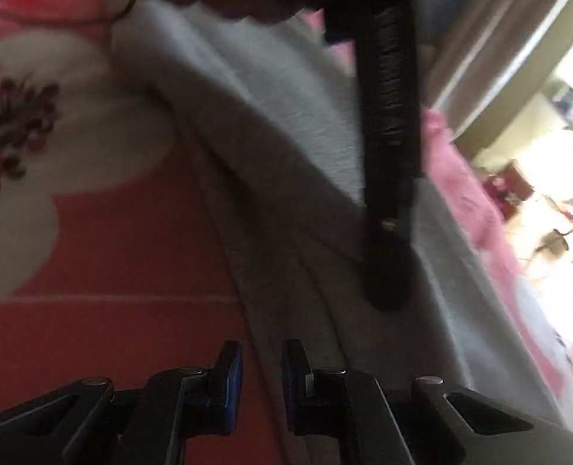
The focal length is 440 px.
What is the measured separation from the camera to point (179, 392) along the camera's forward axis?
86 millimetres

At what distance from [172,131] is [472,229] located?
0.218 meters

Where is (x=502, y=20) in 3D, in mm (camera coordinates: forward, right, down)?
(1243, 739, -723)

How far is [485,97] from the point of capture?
141.8cm

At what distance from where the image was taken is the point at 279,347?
0.161 meters

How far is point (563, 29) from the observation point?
1.351 metres

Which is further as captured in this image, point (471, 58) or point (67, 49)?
point (471, 58)

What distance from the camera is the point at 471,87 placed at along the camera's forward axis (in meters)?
1.417

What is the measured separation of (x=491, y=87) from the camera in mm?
1382

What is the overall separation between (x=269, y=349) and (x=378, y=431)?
9.3cm

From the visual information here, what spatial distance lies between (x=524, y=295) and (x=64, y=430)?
1.007ft

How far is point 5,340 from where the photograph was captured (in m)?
0.128

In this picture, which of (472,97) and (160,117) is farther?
(472,97)

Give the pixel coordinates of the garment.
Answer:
(267,124)

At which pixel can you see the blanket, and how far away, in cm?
(30, 372), 12.5 cm

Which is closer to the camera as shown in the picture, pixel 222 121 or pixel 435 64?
pixel 222 121

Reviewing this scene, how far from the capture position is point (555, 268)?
162.2 centimetres

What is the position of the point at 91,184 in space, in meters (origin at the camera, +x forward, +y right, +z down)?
(0.189, -0.089, -0.023)

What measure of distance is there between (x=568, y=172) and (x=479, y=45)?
1.109 meters
